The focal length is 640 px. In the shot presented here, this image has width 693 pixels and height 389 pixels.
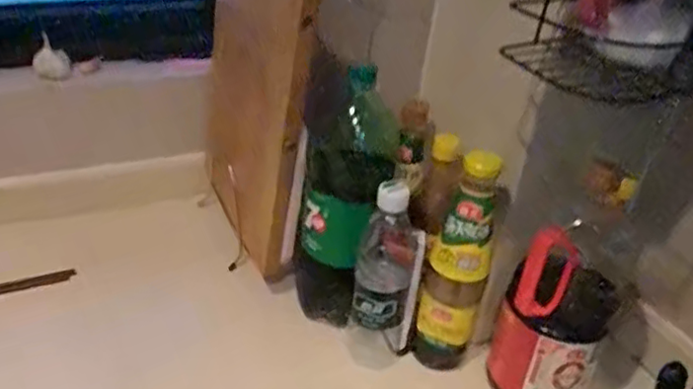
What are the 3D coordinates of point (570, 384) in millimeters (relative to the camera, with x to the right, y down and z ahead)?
(230, 195, 656)

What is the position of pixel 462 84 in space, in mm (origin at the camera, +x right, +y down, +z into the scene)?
(146, -138, 803)

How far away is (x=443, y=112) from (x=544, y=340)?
31.5 centimetres

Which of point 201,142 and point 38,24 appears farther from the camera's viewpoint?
point 201,142

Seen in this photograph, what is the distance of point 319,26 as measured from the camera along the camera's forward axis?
62.6 cm

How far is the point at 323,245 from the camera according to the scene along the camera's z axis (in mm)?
718

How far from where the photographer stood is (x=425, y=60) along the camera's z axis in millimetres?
777

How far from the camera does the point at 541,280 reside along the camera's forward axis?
0.639 m

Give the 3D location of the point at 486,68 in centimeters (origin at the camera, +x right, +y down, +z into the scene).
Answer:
(17.4, -15.7, 79.7)

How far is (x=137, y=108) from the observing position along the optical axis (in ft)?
3.103

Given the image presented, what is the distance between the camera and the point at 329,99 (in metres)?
0.658

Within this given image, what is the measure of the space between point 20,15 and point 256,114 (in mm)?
370

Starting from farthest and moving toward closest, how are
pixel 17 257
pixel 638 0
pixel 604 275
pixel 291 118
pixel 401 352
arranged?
pixel 17 257 > pixel 401 352 > pixel 291 118 > pixel 604 275 > pixel 638 0

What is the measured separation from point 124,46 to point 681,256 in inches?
32.67

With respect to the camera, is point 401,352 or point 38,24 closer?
point 401,352

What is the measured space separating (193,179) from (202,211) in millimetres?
57

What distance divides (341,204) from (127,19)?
47.1 cm

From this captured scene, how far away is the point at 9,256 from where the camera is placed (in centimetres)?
92.0

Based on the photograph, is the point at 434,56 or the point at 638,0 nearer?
the point at 638,0

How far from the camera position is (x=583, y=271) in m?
0.622

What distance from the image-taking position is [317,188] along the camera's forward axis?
28.10 inches

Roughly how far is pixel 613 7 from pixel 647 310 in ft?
1.335

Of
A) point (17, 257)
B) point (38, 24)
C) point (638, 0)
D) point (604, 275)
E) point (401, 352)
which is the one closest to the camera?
point (638, 0)
